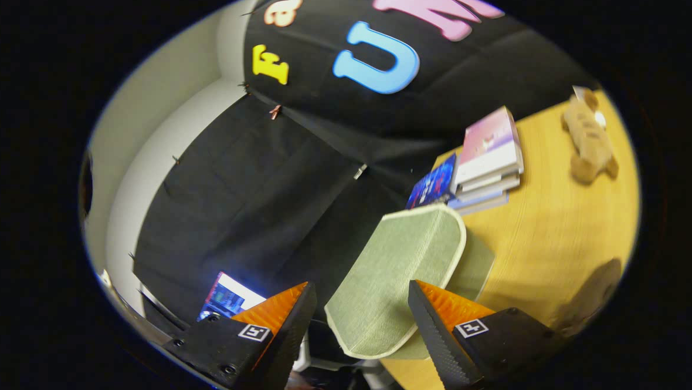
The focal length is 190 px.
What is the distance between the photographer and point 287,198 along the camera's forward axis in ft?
3.43

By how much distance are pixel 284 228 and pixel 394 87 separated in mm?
927

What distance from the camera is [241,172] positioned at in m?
1.05

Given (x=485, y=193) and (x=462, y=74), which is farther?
(x=462, y=74)

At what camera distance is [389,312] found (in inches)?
6.99

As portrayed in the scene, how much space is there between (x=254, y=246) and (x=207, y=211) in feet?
1.27

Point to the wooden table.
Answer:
(557, 234)

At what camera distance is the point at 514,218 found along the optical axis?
268 mm

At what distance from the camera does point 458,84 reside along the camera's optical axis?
0.45m

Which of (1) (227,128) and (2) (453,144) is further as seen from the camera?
(1) (227,128)

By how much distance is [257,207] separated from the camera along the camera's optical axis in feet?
3.27

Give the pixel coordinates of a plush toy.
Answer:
(589, 140)

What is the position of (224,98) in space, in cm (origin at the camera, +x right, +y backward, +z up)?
(-114.1, -128.2, 102.9)

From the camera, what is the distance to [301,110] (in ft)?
3.75

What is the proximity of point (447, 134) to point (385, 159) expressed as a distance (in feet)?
1.44

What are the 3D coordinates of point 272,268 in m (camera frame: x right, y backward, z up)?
(-0.397, -0.903, -0.438)

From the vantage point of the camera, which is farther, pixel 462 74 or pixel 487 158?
pixel 462 74

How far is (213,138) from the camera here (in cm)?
110.6

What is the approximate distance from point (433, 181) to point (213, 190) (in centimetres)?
116.4
